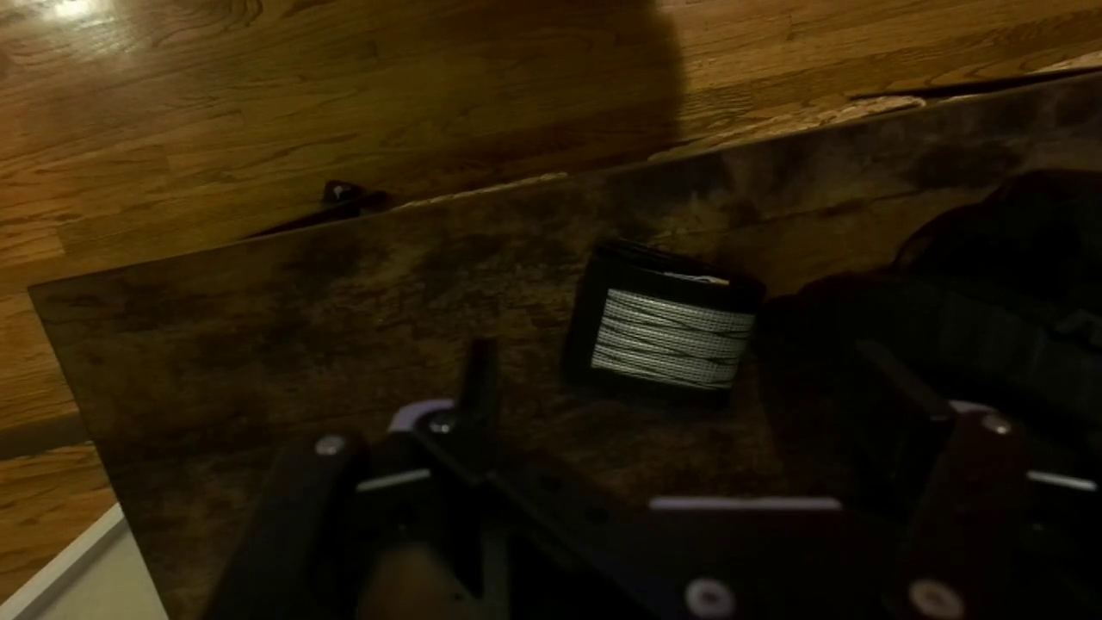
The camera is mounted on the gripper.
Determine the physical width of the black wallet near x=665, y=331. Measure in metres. I'd estimate 0.114 metres.
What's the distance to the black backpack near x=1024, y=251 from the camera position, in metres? 0.338 metres or so.
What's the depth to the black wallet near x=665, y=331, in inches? 15.9 inches, roughly.
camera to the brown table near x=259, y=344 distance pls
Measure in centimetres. Estimated at 43.0 centimetres.
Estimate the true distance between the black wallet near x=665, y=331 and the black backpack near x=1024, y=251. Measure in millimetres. ~197 millimetres
